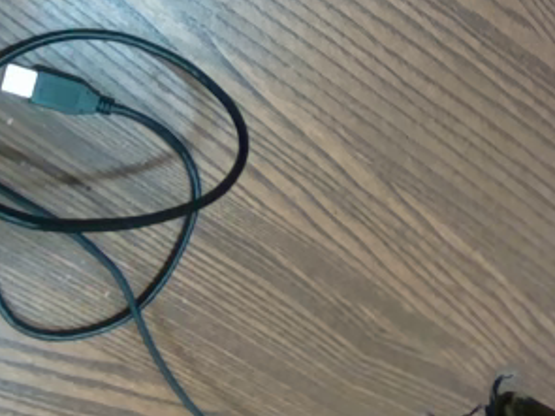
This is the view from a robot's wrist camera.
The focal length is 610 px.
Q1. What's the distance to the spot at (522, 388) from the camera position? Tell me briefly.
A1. Around 46 cm.

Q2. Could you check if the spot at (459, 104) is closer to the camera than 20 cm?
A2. No.

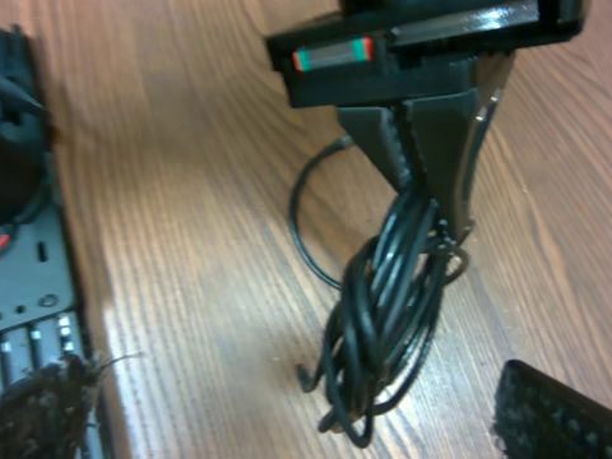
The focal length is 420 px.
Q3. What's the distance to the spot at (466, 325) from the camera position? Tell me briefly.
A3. Around 32 cm.

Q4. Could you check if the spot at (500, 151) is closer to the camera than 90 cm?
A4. Yes.

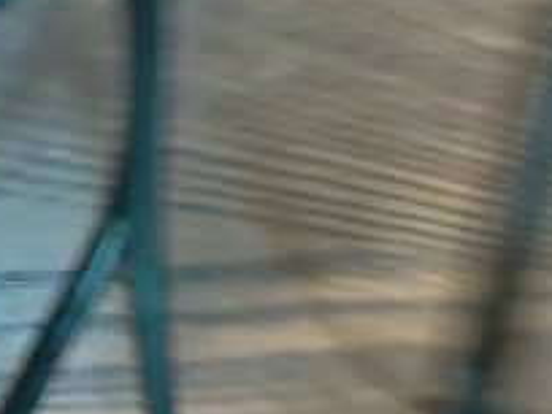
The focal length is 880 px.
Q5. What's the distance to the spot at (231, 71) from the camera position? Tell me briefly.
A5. Around 14 cm.

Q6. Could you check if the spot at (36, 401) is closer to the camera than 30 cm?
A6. Yes.

